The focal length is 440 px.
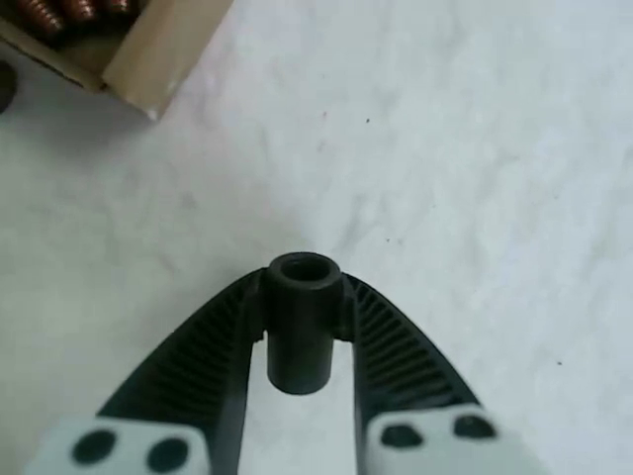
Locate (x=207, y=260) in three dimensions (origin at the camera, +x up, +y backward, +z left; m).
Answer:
(-0.008, -0.149, 0.041)

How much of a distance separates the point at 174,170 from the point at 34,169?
43mm

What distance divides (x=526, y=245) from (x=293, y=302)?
0.097 metres

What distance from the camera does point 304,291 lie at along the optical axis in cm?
11.8

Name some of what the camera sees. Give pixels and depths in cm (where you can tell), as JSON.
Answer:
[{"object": "black sleeve", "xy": [300, 327], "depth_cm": 12.2}, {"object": "box", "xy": [148, 59]}]

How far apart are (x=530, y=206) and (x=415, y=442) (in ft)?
0.389

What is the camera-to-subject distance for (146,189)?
0.149m

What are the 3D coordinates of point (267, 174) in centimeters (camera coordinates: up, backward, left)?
(2.2, -15.3, 2.1)

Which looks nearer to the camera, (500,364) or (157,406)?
(157,406)

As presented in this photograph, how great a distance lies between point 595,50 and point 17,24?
199mm

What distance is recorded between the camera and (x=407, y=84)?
15.9 centimetres

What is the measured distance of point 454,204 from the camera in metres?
0.163

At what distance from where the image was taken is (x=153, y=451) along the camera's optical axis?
74mm

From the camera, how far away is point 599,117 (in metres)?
0.169

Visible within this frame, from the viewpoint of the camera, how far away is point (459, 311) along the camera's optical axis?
0.161 meters

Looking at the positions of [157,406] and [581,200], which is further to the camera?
[581,200]

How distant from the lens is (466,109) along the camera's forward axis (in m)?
0.162
